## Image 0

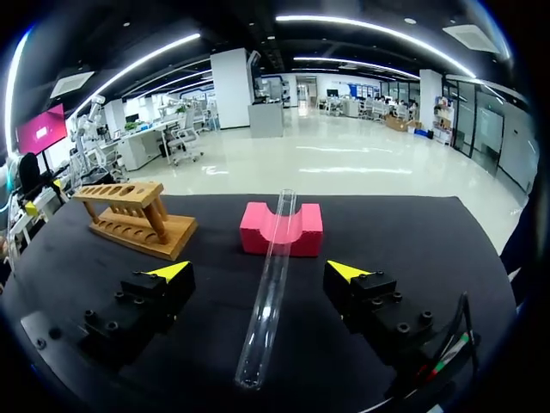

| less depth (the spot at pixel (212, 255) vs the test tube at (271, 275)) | the test tube at (271, 275) |
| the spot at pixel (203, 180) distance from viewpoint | 7.4 ft |
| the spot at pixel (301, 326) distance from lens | 0.4 ft |
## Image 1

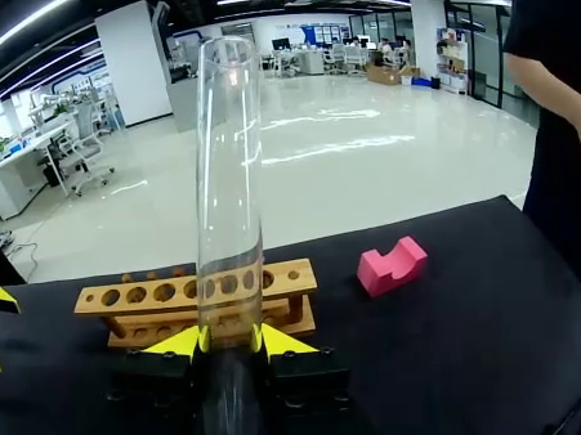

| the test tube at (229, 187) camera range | 0.3 ft |
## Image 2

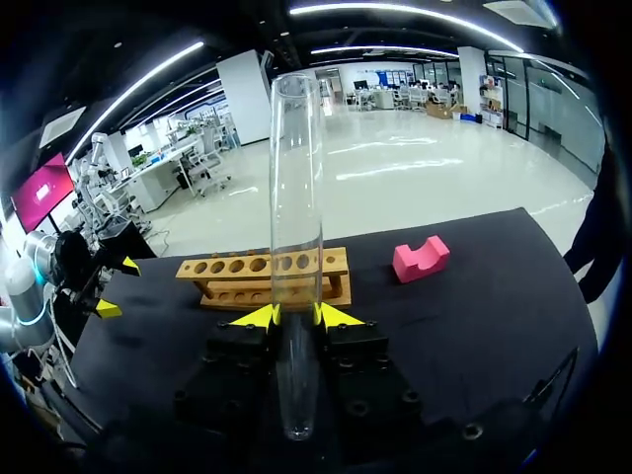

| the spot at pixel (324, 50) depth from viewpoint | 15.0 ft |
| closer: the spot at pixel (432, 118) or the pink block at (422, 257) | the pink block at (422, 257) |
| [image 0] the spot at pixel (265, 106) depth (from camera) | 10.8 ft |
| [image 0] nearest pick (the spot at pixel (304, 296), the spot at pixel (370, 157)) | the spot at pixel (304, 296) |
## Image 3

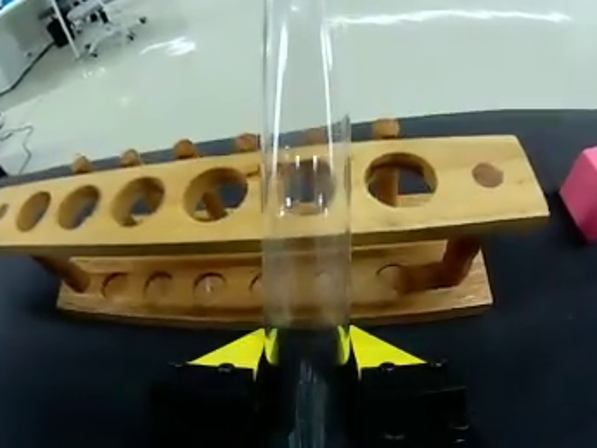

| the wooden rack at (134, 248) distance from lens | 0.4 ft |
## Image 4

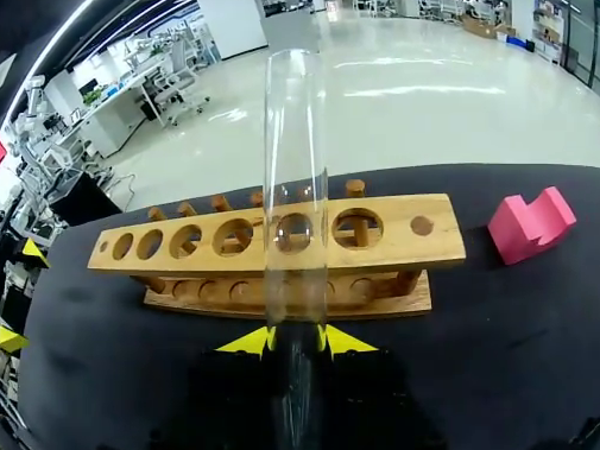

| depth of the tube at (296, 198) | 0.3 ft |
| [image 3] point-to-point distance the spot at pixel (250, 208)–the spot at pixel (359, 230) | 0.1 ft |
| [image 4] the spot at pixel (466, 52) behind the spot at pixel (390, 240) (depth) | 7.7 ft |
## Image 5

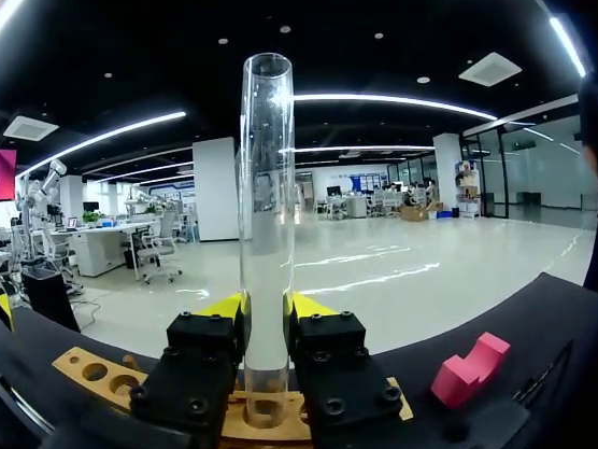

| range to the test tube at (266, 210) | 0.3 ft |
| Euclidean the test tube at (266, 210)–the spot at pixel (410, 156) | 22.5 ft |
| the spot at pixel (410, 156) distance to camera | 19.1 ft |
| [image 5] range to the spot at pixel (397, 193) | 19.1 ft |
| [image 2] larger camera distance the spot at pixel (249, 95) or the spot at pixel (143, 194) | the spot at pixel (249, 95) |
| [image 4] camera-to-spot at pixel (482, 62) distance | 7.3 ft |
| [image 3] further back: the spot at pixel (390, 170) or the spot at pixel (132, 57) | the spot at pixel (132, 57) |
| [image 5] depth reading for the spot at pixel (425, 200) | 18.8 ft |
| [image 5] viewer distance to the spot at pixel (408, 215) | 18.6 ft |
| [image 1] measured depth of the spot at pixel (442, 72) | 15.7 ft |
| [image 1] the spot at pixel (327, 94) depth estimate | 14.6 ft |
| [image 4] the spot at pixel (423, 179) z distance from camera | 0.7 ft |
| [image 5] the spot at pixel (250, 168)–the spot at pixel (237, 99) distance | 13.8 ft |
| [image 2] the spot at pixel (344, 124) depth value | 14.2 ft |
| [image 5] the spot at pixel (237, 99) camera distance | 11.5 ft |
